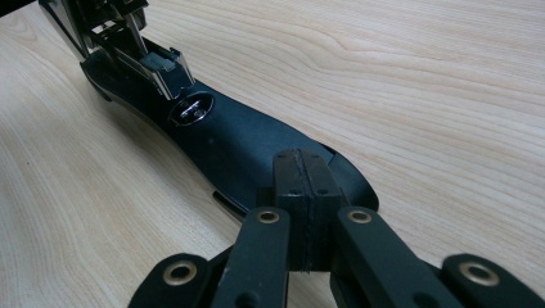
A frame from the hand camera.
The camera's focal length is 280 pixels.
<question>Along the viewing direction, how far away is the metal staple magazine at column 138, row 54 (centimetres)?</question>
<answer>15.1 cm</answer>
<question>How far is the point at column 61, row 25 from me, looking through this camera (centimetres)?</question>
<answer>17.8 cm</answer>
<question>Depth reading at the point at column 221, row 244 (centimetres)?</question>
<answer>12.2 cm</answer>
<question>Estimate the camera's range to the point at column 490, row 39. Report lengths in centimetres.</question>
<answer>17.4 cm</answer>
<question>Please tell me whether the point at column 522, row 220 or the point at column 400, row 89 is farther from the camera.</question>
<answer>The point at column 400, row 89</answer>
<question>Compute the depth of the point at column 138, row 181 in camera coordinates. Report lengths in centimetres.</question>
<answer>15.3 cm</answer>
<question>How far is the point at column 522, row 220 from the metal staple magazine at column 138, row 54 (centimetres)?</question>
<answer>19.2 cm</answer>
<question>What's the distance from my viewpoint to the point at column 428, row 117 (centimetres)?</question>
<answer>14.5 cm</answer>
